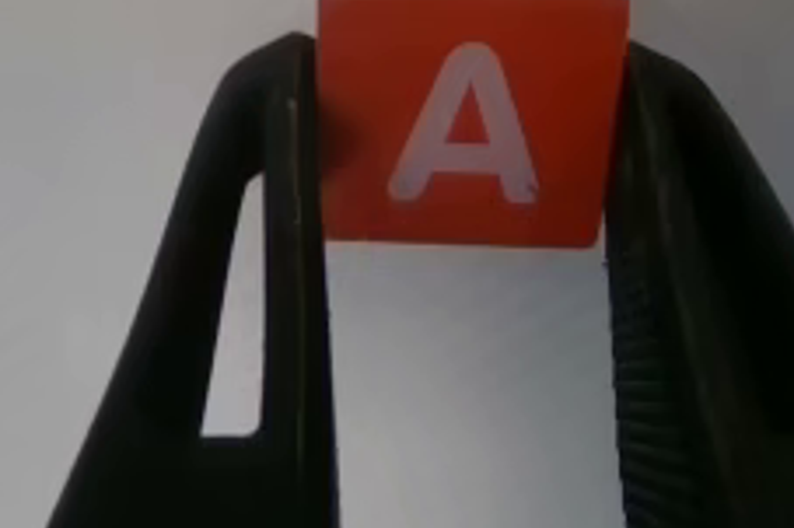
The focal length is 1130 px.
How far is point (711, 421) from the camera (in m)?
0.078
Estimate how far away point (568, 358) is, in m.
0.172
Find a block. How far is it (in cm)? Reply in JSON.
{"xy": [466, 33], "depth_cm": 11.0}
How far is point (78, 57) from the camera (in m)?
0.157
